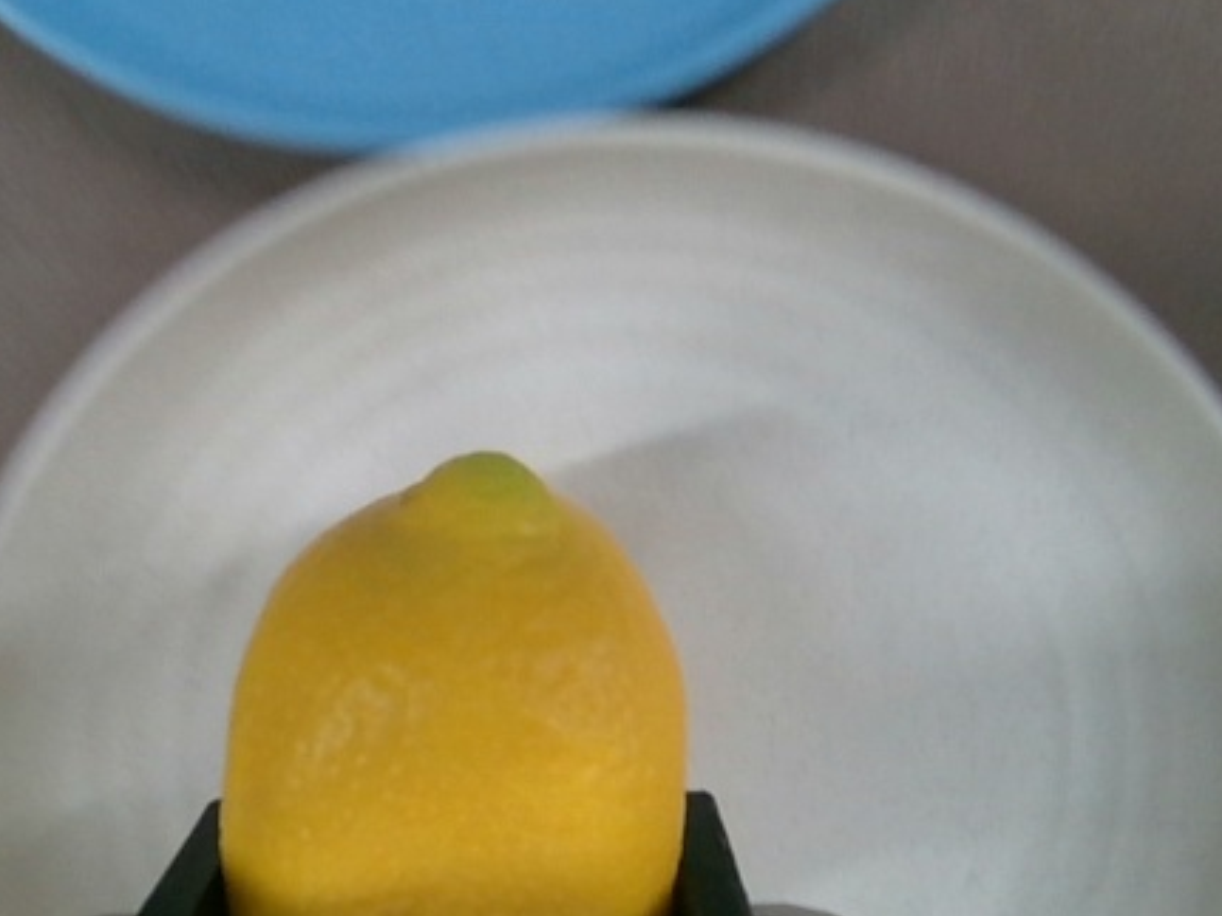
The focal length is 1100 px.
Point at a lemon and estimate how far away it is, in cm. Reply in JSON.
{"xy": [460, 784], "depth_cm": 12.6}
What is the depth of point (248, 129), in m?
0.154
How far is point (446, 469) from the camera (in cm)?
15.2
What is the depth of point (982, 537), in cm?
17.2
